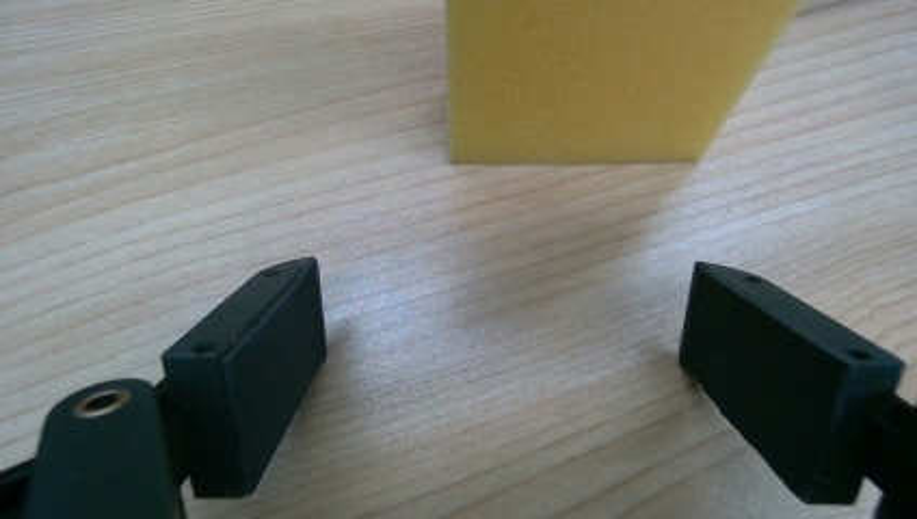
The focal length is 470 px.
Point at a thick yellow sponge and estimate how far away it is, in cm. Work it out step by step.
Pixel: (593, 81)
Endpoints: (450, 82), (747, 82)
Apparent size = 747 − 450 = 297 px
Real size ≈ 6.8 cm
Distance = focal length × real size / apparent size = 470 × 6.8 / 297 = 10.8 cm
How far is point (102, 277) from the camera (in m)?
0.111
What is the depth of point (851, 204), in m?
0.125
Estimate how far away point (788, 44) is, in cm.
15.6
